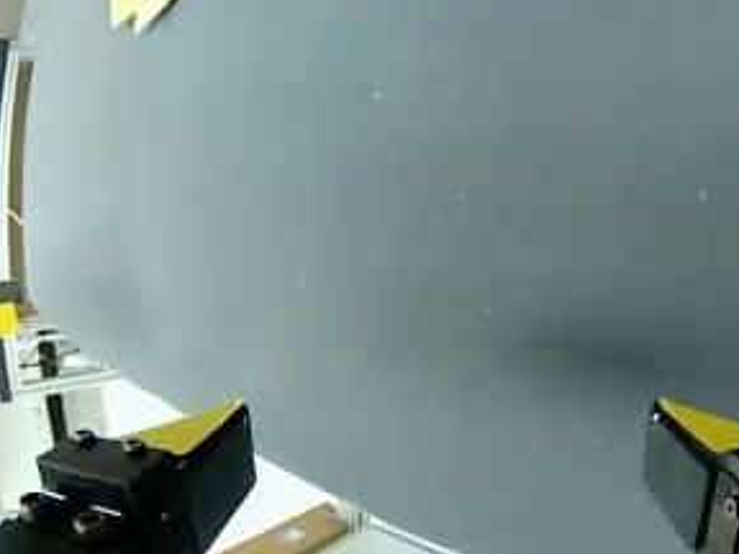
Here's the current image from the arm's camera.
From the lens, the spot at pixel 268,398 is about 32 centimetres away.
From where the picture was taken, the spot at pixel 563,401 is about 20 centimetres away.
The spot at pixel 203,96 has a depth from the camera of 34 centimetres.
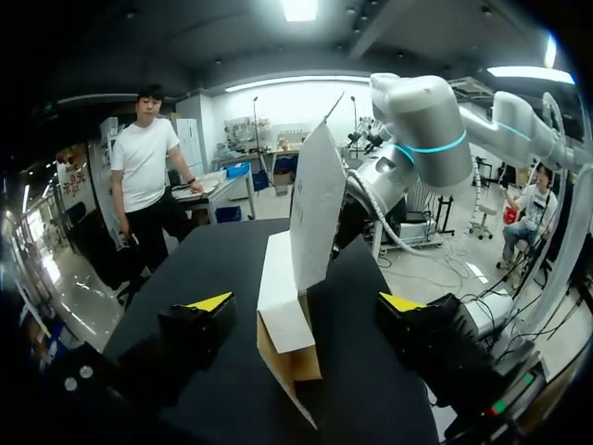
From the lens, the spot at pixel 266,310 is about 15 centimetres away.
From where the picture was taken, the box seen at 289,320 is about 15 centimetres away.
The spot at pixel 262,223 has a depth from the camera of 76 centimetres.
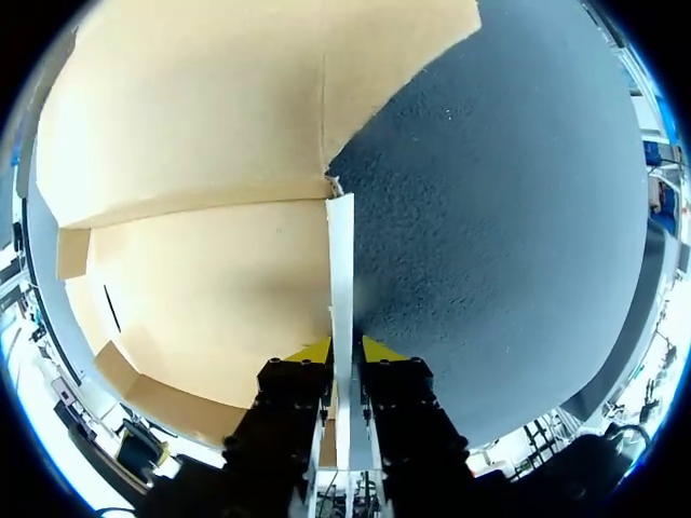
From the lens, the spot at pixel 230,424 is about 11 centimetres away.
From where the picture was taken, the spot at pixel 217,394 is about 12 centimetres away.
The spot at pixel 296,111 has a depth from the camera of 7 centimetres.
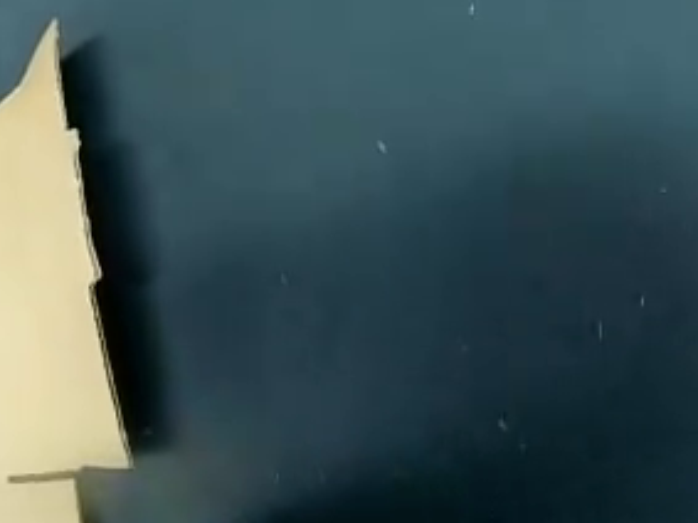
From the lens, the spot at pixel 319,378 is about 12 centimetres away.
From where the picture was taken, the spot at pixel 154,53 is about 14 centimetres away.
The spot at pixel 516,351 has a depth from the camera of 11 centimetres.
